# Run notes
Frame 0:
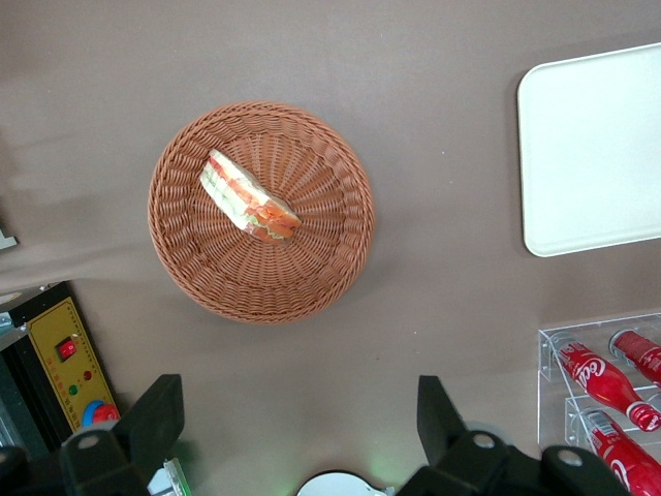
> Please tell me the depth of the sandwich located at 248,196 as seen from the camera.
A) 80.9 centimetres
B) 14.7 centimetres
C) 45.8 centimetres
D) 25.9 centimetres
C) 45.8 centimetres
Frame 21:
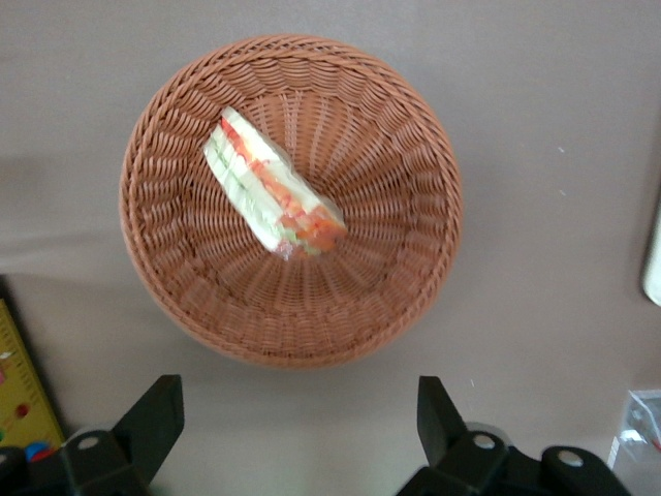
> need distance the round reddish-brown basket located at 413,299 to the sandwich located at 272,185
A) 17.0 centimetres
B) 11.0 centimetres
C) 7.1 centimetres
A) 17.0 centimetres
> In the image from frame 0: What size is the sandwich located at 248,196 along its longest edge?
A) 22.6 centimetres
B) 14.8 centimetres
B) 14.8 centimetres
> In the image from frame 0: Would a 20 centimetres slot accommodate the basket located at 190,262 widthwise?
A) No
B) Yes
A) No
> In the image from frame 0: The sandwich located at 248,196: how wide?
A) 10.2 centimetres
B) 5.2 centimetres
B) 5.2 centimetres
